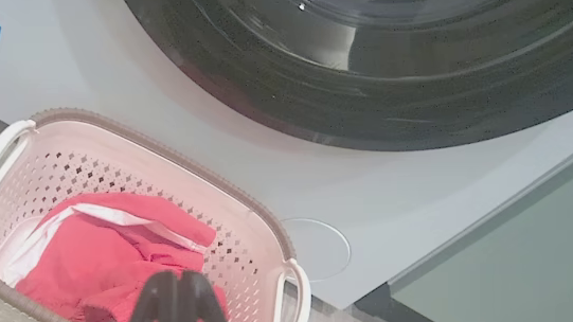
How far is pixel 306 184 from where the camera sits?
0.61 meters

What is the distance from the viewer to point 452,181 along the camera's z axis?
0.59m

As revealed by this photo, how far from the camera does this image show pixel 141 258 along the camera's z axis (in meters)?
0.55

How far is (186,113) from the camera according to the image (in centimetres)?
57.0

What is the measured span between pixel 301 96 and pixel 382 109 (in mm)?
73

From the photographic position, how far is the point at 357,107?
0.50m

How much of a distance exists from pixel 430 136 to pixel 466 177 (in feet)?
0.35

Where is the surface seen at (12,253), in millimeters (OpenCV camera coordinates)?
(-269, 87, 472)

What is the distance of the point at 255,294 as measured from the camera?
56.2 cm

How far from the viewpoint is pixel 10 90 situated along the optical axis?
0.58 metres

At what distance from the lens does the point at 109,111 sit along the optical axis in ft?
1.90

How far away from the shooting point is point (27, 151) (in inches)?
18.71

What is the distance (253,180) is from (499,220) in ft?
0.93

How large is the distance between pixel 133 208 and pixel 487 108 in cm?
35.1

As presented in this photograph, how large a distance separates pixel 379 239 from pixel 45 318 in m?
0.42

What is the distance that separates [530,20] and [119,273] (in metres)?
0.41

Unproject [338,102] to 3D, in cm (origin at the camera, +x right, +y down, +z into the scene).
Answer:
(4.4, -5.1, 49.8)

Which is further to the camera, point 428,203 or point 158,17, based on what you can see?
point 428,203

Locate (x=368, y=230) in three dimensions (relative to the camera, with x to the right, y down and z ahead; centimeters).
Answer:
(9.6, 8.3, 64.0)
